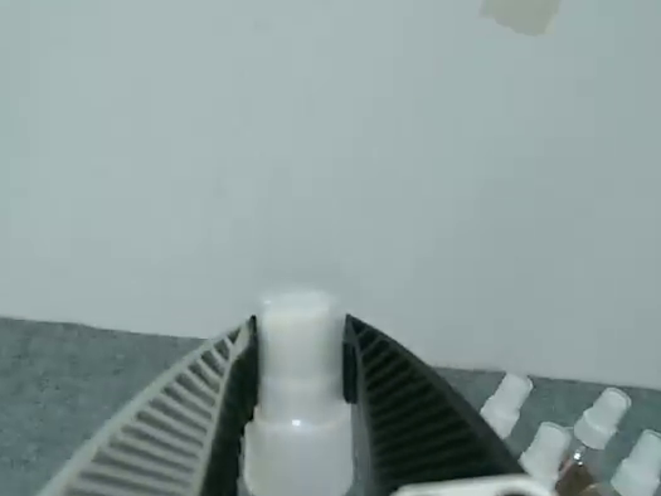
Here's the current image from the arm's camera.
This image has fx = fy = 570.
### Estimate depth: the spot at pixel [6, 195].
around 49.9 centimeters

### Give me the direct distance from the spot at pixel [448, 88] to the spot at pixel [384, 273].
around 19.5 centimeters

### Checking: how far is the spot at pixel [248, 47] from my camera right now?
around 45.7 centimeters

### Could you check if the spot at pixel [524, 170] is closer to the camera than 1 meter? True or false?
true

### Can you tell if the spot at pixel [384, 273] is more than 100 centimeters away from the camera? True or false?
false

